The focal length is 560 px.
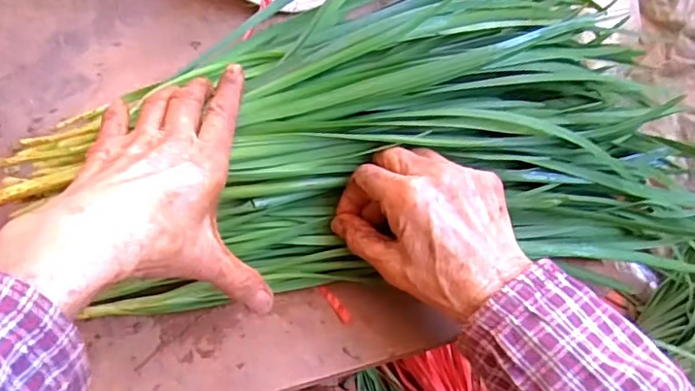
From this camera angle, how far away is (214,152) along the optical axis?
0.314m

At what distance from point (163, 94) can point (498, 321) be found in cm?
23.5

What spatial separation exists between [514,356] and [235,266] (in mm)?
157

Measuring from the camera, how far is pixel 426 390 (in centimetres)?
67.8

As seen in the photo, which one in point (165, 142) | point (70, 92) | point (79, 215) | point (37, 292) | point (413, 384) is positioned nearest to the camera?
point (37, 292)

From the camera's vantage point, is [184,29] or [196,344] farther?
[184,29]

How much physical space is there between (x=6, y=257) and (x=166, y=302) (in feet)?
0.483

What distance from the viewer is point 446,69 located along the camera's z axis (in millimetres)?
354

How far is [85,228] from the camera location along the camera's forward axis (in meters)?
0.239

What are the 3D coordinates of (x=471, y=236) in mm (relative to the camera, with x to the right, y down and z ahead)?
(67, 22, 301)

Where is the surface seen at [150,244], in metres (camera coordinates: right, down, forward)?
(-0.089, 0.023, 0.256)

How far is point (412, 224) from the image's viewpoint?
30.6 centimetres

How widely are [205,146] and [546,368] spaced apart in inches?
8.45

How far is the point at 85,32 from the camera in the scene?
20.24 inches

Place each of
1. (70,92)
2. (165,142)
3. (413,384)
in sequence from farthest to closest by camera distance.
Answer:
(413,384), (70,92), (165,142)

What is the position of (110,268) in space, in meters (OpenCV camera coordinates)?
(-0.100, 0.031, 0.238)

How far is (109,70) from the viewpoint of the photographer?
0.488 m

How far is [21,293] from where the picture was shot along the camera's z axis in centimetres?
21.2

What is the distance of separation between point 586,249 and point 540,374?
0.506 feet

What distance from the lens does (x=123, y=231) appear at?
24.7 cm

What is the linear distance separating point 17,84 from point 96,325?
23.6 cm

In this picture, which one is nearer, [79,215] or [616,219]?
[79,215]
